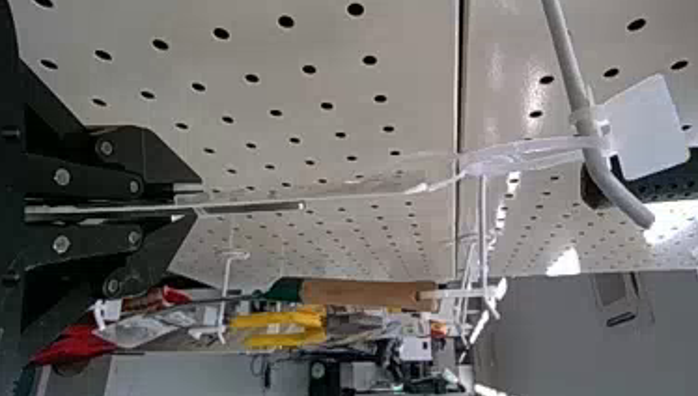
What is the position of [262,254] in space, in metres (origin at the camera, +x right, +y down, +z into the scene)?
(-0.104, 0.069, 0.488)

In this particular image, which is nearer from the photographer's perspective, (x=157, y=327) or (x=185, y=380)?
(x=157, y=327)

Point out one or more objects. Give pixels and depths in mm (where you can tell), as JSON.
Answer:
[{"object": "thin pack", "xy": [293, 204]}, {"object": "white hook", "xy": [570, 62], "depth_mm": 96}]

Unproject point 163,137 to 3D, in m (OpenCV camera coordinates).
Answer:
(-0.112, -0.037, 0.248)

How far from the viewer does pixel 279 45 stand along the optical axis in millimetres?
178

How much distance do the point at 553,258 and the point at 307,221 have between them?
31.5 centimetres

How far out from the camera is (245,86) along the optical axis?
204 mm

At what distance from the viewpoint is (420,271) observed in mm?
562

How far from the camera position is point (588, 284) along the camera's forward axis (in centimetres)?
271.3

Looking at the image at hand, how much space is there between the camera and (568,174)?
0.936ft

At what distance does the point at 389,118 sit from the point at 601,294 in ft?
9.68

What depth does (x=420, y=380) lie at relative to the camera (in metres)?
3.68

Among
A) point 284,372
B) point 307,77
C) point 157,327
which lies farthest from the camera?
point 284,372

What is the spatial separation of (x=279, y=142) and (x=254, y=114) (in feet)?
0.10

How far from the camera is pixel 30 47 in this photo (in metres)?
0.18

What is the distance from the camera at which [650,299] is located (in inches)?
87.41

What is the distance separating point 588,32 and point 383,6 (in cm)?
8.8

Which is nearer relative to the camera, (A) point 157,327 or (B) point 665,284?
(A) point 157,327
